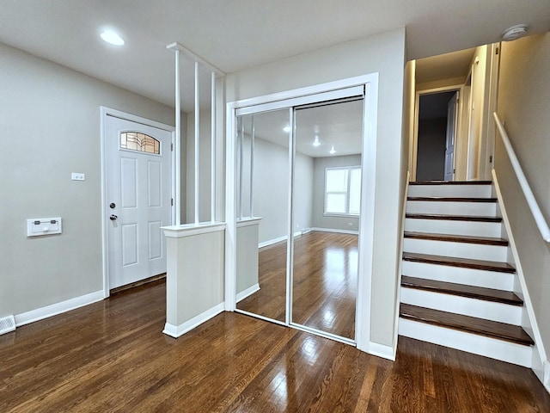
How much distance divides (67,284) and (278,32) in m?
3.13

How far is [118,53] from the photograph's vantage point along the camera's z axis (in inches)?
91.0

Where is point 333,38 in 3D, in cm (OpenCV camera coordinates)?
(46, -133, 201)

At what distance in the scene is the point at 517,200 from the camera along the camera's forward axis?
227cm

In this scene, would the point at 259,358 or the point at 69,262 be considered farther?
the point at 69,262

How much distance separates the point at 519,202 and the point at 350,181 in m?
1.45

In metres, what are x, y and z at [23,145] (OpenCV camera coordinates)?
(-2.29, -0.55, 2.30)

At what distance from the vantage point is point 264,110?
250 centimetres

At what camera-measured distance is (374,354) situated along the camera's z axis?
1968 mm

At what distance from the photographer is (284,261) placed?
278 centimetres

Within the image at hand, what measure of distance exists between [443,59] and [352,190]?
2.80 metres

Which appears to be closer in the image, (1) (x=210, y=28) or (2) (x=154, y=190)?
(1) (x=210, y=28)

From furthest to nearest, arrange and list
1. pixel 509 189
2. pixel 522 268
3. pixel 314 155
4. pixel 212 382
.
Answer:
pixel 314 155 → pixel 509 189 → pixel 522 268 → pixel 212 382

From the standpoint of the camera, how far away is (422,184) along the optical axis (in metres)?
3.44

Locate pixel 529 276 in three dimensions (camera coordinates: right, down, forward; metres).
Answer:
(1.95, 0.54, 1.94)

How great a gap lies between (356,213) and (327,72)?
1.31 meters

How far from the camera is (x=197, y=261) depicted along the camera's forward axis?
2.38 metres

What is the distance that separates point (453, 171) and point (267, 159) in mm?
3788

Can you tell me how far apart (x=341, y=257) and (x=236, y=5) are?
3.38m

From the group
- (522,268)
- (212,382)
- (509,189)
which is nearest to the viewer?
(212,382)

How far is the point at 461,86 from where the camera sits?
4.42 metres

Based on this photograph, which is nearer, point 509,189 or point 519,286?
point 519,286

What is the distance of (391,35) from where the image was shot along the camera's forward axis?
1.88 meters
